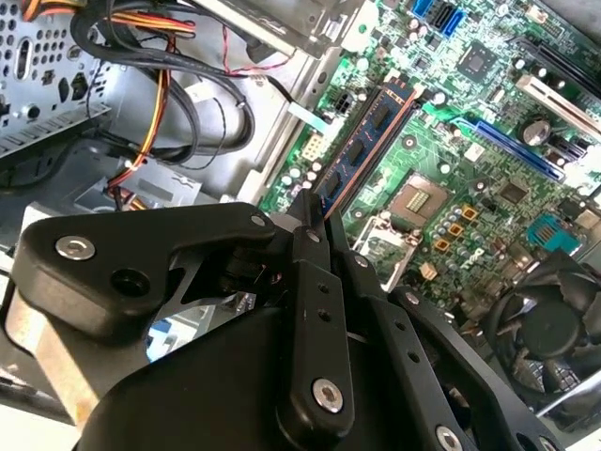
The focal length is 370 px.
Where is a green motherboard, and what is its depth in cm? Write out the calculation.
Position in the image: (479, 190)
Edge pixels: (335, 73), (595, 220)
Apparent span = sqrt((595 - 335)^2 + (220 - 73)^2) = 299 px
Real span: about 24.6 cm
Depth = focal length * real span / apparent span = 370 * 24.6 / 299 = 30.4 cm
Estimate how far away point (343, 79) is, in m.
0.28
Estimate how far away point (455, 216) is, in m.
0.33
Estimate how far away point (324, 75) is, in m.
0.28
